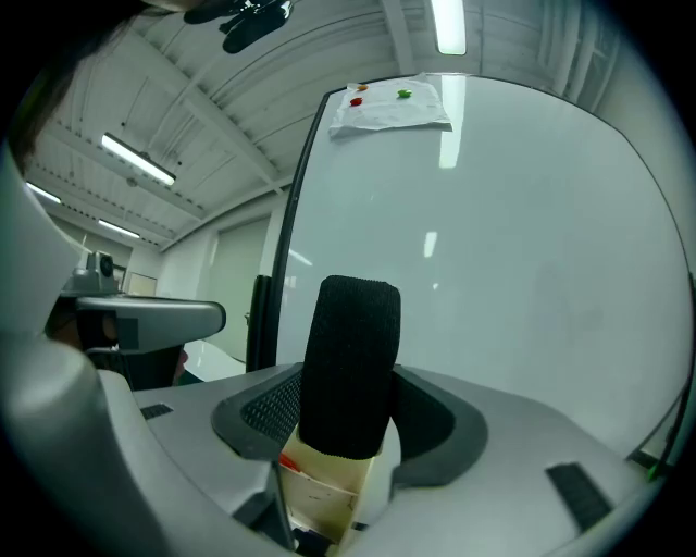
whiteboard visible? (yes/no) yes
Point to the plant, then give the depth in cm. no plant visible
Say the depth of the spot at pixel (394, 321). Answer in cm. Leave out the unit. 9.6
